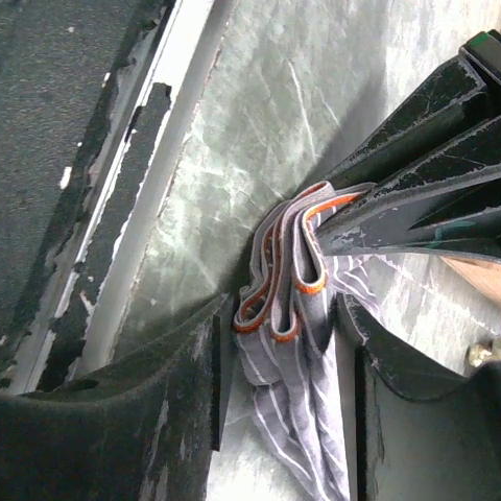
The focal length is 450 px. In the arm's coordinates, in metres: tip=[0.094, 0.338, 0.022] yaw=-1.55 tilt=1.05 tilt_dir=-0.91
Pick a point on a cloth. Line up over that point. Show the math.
Cloth: pixel (284, 328)
Going straight down, the gripper lands at: (286, 305)
Gap right in the image: about -0.010 m
Gap up in the image: about -0.003 m
Image right, in the arm's axes = (cos(yaw), sin(yaw)) = (cos(-1.55), sin(-1.55)) = (0.021, -1.000)
Image up, in the arm's axes = (-sin(yaw), cos(yaw)) = (1.000, 0.021)
Move = gap right * image right + gap up * image up = -0.010 * (0.021, -1.000) + (-0.003) * (1.000, 0.021) = (-0.003, 0.010) m
Target = tip + move = (0.094, 0.338) + (-0.003, 0.010) = (0.091, 0.348) m
Distance to move = sqrt((-0.003)^2 + 0.010^2) = 0.010 m
Lined up before moving (within 0.02 m)? 0.010 < 0.02, so yes
